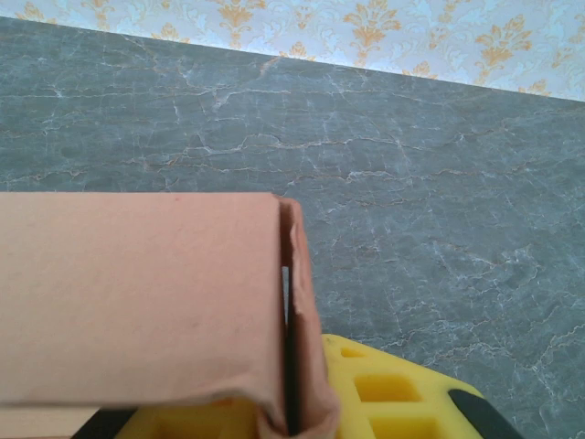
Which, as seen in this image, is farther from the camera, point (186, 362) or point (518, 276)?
point (518, 276)

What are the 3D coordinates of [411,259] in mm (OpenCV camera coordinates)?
(84, 31, 258)

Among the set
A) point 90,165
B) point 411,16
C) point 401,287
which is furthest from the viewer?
point 411,16

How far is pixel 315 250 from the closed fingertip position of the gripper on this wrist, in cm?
16.1

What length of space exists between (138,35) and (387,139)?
0.285m

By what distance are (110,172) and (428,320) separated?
0.251 meters

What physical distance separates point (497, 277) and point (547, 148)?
17.4 centimetres

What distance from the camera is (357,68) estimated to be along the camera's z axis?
1.257ft

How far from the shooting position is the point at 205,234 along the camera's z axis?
8.3cm

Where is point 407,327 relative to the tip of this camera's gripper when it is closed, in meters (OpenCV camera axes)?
(0.071, 0.037, 0.136)

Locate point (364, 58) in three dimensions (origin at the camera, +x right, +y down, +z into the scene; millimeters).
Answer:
(76, -178, 400)

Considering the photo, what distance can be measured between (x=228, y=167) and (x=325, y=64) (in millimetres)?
177

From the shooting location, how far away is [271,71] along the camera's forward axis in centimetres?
36.1

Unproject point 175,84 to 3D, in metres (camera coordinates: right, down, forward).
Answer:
(-0.113, -0.123, 0.333)

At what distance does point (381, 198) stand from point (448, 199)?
5.8cm

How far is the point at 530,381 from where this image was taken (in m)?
0.219

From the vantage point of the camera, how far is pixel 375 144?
0.320 meters

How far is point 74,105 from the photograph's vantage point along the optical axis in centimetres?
30.2

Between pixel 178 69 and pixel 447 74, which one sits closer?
pixel 178 69

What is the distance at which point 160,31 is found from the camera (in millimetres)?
383

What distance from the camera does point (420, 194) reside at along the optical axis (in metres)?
0.293

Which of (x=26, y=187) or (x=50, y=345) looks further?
(x=26, y=187)

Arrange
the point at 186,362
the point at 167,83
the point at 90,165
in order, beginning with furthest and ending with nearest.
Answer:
the point at 167,83 → the point at 90,165 → the point at 186,362

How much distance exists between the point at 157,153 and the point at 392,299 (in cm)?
21.0

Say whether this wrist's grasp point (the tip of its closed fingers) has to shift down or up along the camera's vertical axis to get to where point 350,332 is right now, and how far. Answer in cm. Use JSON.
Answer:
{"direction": "down", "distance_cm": 3.7}

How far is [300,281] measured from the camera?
0.262 feet

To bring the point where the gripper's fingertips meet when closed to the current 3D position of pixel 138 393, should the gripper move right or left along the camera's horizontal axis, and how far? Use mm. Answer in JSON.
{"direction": "left", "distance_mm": 26}
